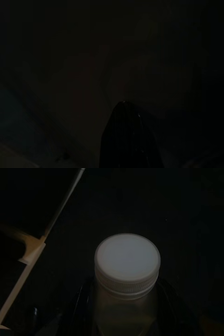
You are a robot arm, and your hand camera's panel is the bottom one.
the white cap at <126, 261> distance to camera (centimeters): 7.1
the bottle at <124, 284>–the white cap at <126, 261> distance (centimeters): 1.2
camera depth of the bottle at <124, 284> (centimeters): 6.3
